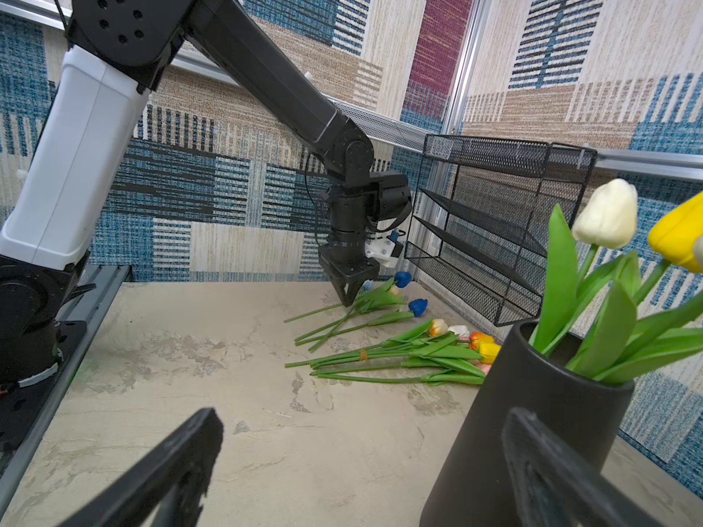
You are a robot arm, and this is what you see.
Query: in the picture how much farther away point (407, 59) is than point (461, 391)
Report lengths in inches. Format: JSON
Result: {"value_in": 9.9}
Query: what is distance of the loose flowers @ (379, 297) to the camera
Report lengths in inches. Format: JSON
Result: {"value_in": 27.1}
Query: Is it point (485, 99) or point (327, 459) that's closer to the camera? Format: JSON
Result: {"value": "point (327, 459)"}
Query: I need to know which of point (344, 104) and point (44, 182) is farther from the camera. Format: JSON
Result: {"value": "point (344, 104)"}
Query: how far is the loose flowers @ (379, 297) from point (344, 104) in real life
Report lengths in inches. Format: JSON
Result: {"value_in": 16.5}
Query: please estimate depth for point (654, 134)
Report lengths in inches. Format: JSON
Result: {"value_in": 17.4}
Query: Measure the straight-line distance from point (327, 459) to point (407, 59). Report lengths in inches. Format: JSON
Result: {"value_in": 31.3}
